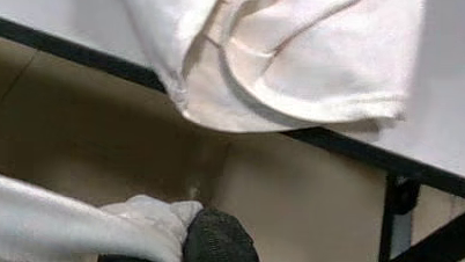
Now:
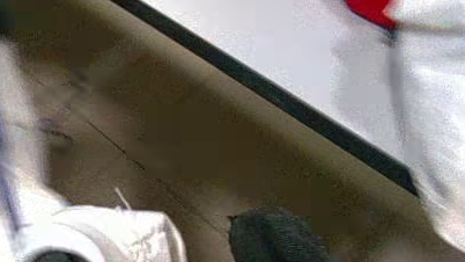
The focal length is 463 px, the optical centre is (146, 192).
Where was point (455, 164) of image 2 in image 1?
[176, 47]
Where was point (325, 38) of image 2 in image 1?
out of view
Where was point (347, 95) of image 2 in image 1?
[81, 16]
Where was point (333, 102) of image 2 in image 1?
[69, 24]
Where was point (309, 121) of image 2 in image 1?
[53, 49]
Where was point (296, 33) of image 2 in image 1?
out of view
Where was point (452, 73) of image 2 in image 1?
out of view
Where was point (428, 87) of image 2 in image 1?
out of view
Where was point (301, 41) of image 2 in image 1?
out of view
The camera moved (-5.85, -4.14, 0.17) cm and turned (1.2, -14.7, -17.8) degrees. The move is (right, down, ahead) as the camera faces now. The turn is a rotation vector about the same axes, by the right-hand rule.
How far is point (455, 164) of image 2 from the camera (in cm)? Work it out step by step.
In image 1: (176, 47)
Lens distortion: small
Without the rotation = (176, 47) rotated by (-1.2, 14.7, 17.8) degrees = (343, 85)
Shift in x = 343 - 455 = -112 px
Pixels from centre = 343 - 146 = 197 px
Depth = (focal length × move right - pixels from centre × move ahead) / shift = (463 × (-5.85) - 197 × 0.17) / (-112) = (-2708.55 - 33.49) / (-112) = -2742.04 / (-112) = 24.5 cm
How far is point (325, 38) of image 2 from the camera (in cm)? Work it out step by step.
In image 1: out of view, so can't triangulate
Depth by eye ≈ 31.5 cm
